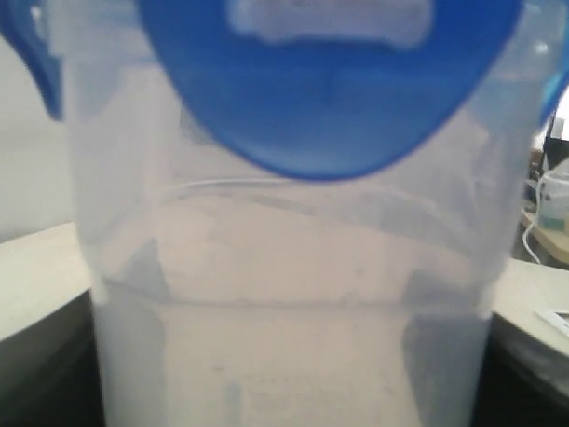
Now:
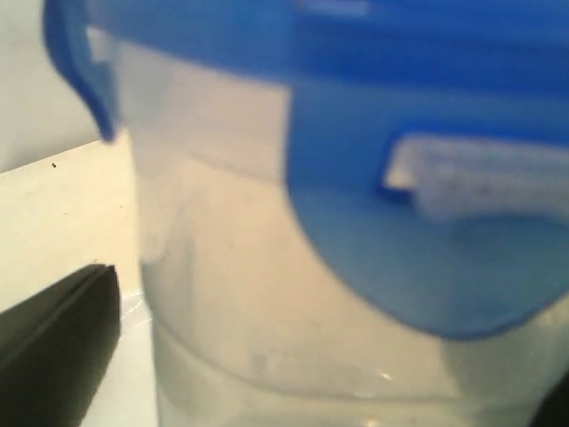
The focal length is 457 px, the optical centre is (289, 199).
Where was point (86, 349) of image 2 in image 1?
on the gripper
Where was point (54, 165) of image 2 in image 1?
out of view
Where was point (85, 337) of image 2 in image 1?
on the gripper
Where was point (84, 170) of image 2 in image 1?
out of view
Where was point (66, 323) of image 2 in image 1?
on the gripper
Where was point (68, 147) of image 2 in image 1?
out of view
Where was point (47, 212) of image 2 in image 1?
out of view
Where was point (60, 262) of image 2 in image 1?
out of view
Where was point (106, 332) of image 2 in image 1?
on the gripper
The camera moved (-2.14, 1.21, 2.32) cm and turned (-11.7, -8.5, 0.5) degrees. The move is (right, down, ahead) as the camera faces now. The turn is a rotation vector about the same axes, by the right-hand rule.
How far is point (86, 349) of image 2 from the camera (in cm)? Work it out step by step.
Match in image 1: it moves with the camera, so can't triangulate
Depth by eye ~ 10.2 cm
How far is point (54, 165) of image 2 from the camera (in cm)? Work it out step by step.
Match in image 1: out of view, so can't triangulate
Depth by eye ~ 42.9 cm
